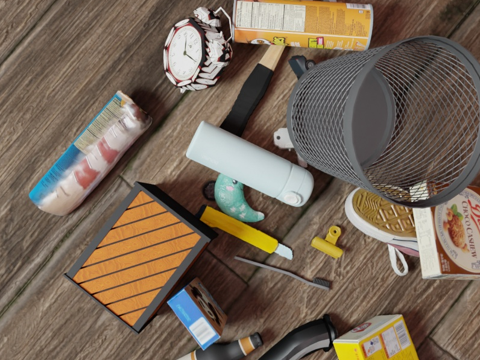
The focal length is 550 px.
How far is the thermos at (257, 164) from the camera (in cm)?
88.9
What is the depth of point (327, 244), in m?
0.896
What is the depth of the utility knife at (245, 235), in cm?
91.8
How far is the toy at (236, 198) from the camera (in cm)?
92.8
